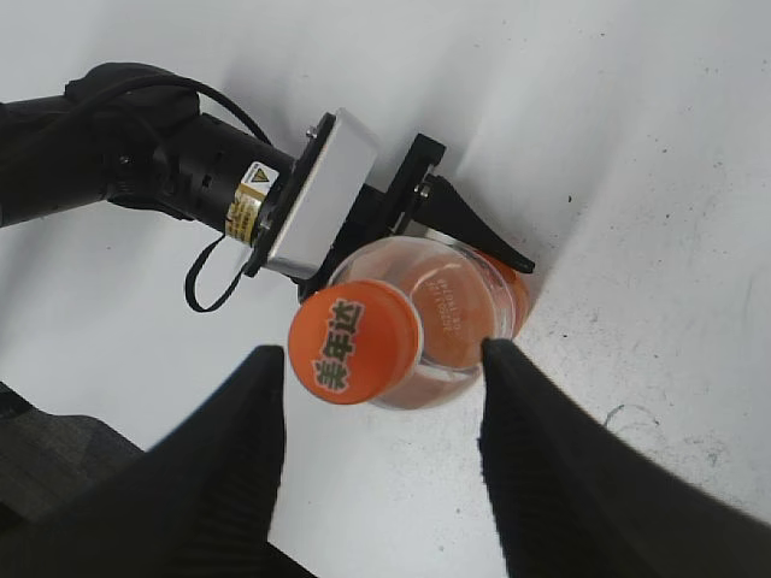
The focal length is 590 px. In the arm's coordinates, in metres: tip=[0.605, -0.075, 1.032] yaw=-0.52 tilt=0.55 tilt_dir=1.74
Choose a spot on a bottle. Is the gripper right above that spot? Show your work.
Bottle: pixel (392, 336)
Spot straight below the gripper: (412, 372)
Gap right in the image: about -0.003 m
Gap up in the image: about 0.010 m
Image right, in the arm's axes = (cos(yaw), sin(yaw)) = (cos(-0.52), sin(-0.52)) = (0.868, -0.497)
Image up, in the arm's axes = (-sin(yaw), cos(yaw)) = (0.497, 0.868)
Move = gap right * image right + gap up * image up = -0.003 * (0.868, -0.497) + 0.010 * (0.497, 0.868) = (0.002, 0.010) m
New position = tip + move = (0.605, -0.075) + (0.002, 0.010) = (0.607, -0.065) m
Length of the move = sqrt(0.002^2 + 0.010^2) = 0.010 m
Lined up (within 0.02 m)? 0.010 < 0.02, so yes
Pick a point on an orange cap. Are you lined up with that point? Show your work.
Orange cap: pixel (357, 331)
Spot straight below the gripper: (412, 372)
Gap right in the image: about -0.011 m
Gap up in the image: about 0.011 m
Image right, in the arm's axes = (cos(yaw), sin(yaw)) = (cos(-0.52), sin(-0.52)) = (0.868, -0.497)
Image up, in the arm's axes = (-sin(yaw), cos(yaw)) = (0.497, 0.868)
Move = gap right * image right + gap up * image up = -0.011 * (0.868, -0.497) + 0.011 * (0.497, 0.868) = (-0.004, 0.015) m
New position = tip + move = (0.605, -0.075) + (-0.004, 0.015) = (0.601, -0.060) m
Length of the move = sqrt((-0.004)^2 + 0.015^2) = 0.016 m
Lined up (within 0.02 m)? 0.016 < 0.02, so yes
